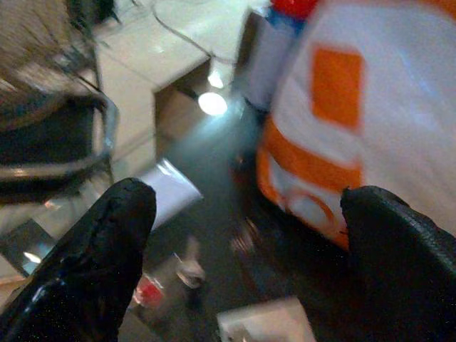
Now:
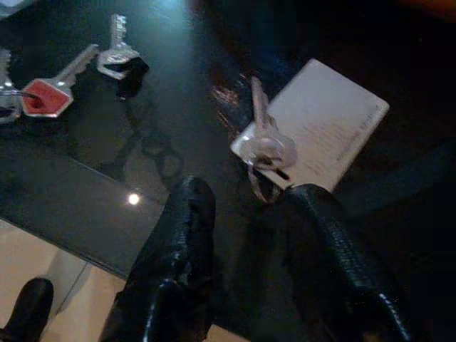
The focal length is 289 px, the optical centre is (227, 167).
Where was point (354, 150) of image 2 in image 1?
out of view
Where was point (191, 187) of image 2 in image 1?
on the gripper
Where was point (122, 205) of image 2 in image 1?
out of view
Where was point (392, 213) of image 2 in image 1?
out of view
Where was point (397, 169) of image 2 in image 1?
out of view
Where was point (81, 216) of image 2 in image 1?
out of view
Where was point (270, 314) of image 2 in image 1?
out of view
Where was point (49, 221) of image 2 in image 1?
out of view
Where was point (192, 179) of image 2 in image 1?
on the gripper
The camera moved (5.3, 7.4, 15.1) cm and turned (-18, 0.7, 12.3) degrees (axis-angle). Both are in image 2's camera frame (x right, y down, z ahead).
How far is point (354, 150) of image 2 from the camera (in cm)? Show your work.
In image 1: out of view, so can't triangulate
Depth: about 15.6 cm
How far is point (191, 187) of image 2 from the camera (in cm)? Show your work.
In image 1: it moves with the camera, so can't triangulate
Depth: about 8.6 cm
